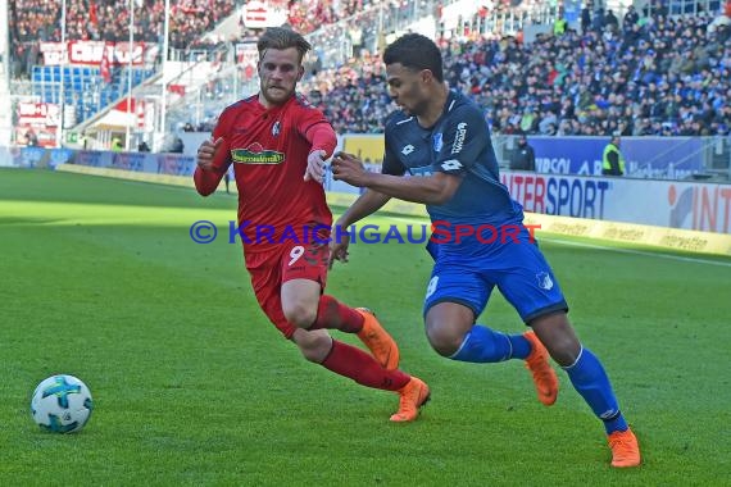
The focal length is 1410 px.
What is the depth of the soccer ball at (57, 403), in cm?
689.1
